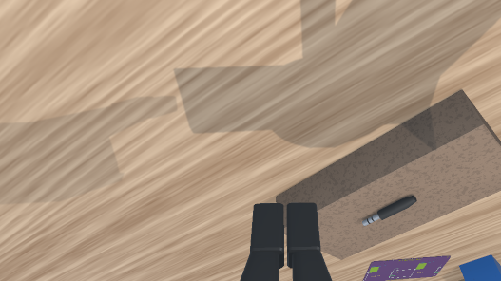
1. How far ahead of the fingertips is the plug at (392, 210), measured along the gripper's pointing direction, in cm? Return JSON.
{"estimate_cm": 8}
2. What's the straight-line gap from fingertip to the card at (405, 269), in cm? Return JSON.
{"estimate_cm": 34}
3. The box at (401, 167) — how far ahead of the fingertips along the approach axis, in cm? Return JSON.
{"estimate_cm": 8}
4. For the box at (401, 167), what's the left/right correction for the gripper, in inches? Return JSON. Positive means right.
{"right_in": 3}
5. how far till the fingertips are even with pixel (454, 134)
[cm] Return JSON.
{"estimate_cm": 8}
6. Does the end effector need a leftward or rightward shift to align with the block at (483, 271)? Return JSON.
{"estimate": "right"}
